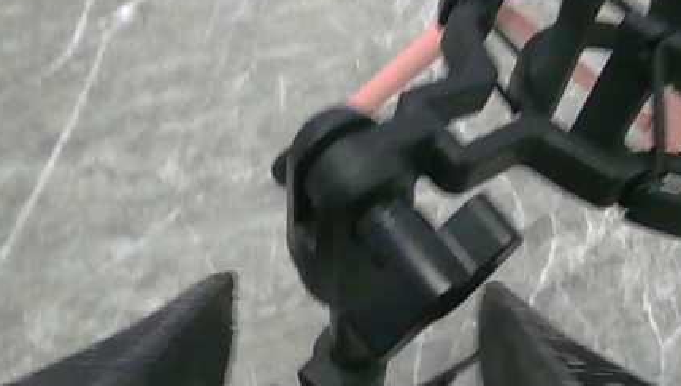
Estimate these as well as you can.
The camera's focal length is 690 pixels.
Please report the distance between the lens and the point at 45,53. About 46.2 centimeters.
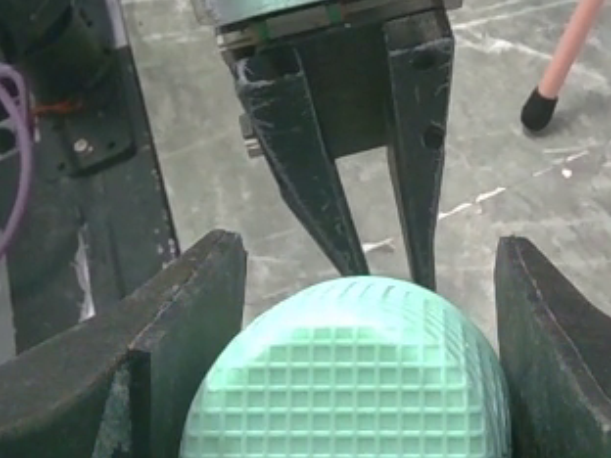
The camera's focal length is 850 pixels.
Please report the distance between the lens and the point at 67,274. About 60.9 centimeters.
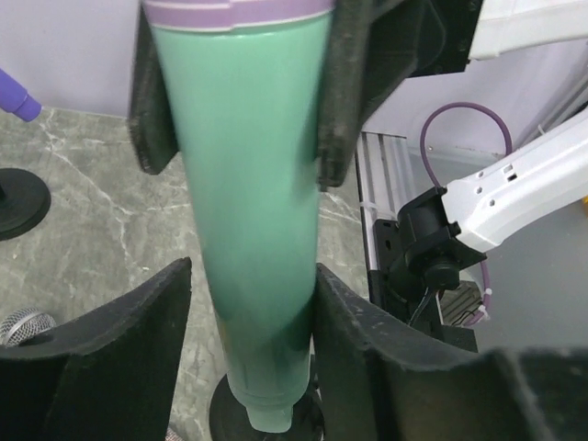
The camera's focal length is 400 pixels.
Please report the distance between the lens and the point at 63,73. About 59.0 centimeters.
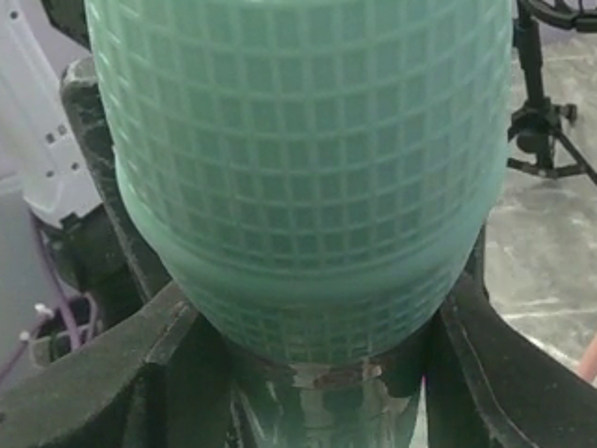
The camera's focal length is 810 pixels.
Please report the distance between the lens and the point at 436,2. About 6.7 centimeters.
